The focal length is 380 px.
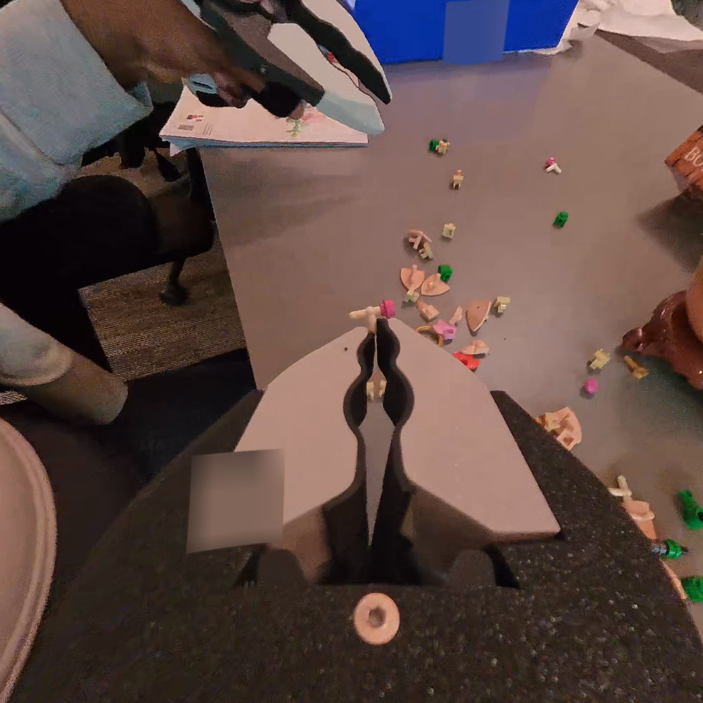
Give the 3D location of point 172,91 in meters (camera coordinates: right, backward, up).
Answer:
(-0.332, -0.744, 0.486)

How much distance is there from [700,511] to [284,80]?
12.34 inches

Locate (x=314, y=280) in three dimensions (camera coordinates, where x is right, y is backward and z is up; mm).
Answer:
(-23, -248, 46)

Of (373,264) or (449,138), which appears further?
(449,138)

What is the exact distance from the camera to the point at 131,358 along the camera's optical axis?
3.490 ft

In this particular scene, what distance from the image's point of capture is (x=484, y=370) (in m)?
0.21

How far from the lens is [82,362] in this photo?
289 mm

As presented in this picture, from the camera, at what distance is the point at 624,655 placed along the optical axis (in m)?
0.04

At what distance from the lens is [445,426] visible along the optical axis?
0.270 feet

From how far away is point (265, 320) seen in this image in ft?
0.76

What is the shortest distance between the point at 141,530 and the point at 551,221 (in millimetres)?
319

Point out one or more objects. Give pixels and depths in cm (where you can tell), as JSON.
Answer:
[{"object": "pink flower", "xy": [374, 311]}, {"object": "grey bench", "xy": [537, 114], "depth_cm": 38.1}, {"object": "white booklet", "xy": [261, 129], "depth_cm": 35.1}]

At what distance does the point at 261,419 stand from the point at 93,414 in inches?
10.40

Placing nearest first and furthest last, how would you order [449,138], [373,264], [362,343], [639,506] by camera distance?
1. [362,343]
2. [639,506]
3. [373,264]
4. [449,138]

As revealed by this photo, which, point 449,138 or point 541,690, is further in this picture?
point 449,138

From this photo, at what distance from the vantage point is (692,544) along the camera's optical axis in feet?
0.51

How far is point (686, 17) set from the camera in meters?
1.82

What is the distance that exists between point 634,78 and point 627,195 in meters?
0.27
